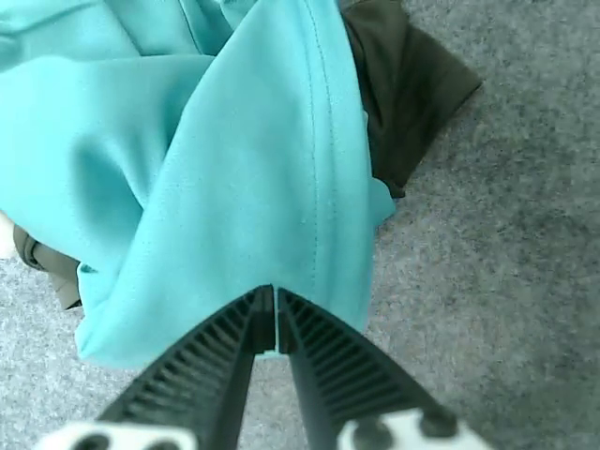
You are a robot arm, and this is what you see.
Along the viewing axis, the spot at column 439, row 62 lies beyond the spot at column 281, row 147 by 10 cm.
The spot at column 514, row 367 and the spot at column 322, row 26 are 22 cm apart.
From the spot at column 521, row 282 to the spot at column 439, row 62 it is 14 cm.
The camera's distance to the spot at column 521, row 282 comes out to 25 cm.
The camera's distance to the spot at column 75, row 13 comes out to 16 cm.
